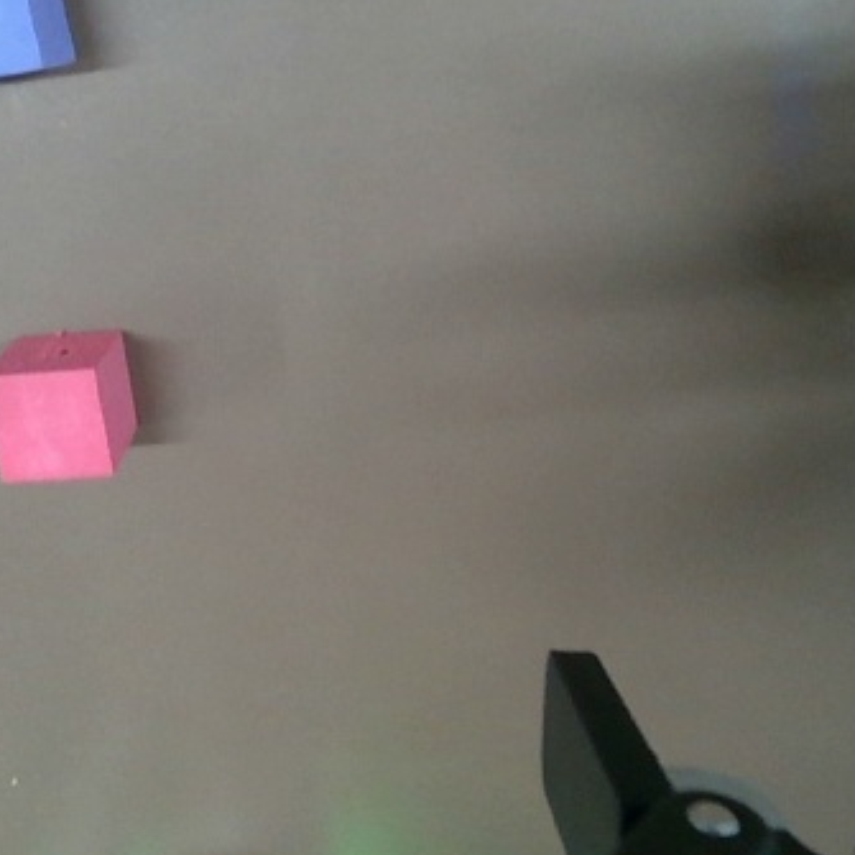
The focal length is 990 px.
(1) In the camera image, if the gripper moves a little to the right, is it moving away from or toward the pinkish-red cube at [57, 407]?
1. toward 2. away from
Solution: 2. away from
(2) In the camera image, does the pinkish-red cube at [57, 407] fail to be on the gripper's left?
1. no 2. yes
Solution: 1. no
